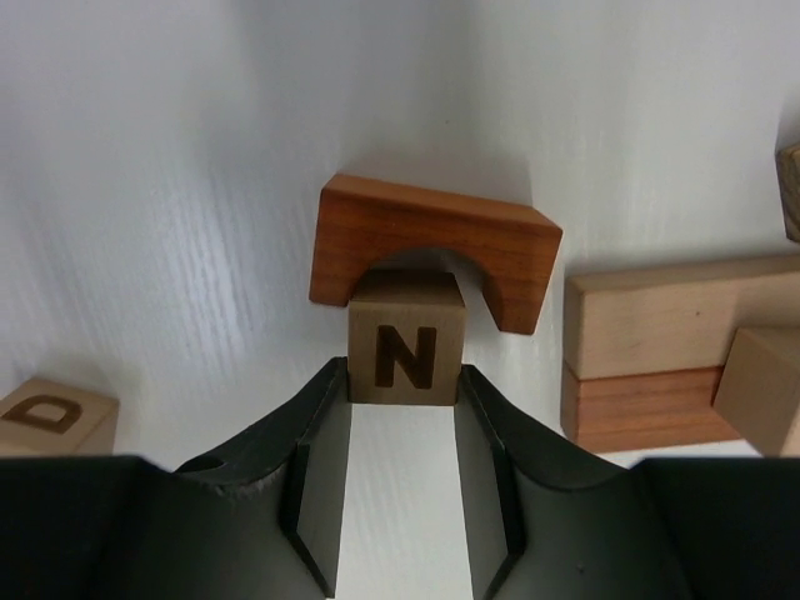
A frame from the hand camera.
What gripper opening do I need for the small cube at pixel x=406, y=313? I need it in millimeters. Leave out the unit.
29
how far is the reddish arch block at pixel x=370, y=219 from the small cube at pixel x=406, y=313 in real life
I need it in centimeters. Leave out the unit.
2.4
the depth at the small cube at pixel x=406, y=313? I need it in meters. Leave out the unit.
0.121
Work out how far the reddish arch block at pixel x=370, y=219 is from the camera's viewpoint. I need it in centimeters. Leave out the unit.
11.9
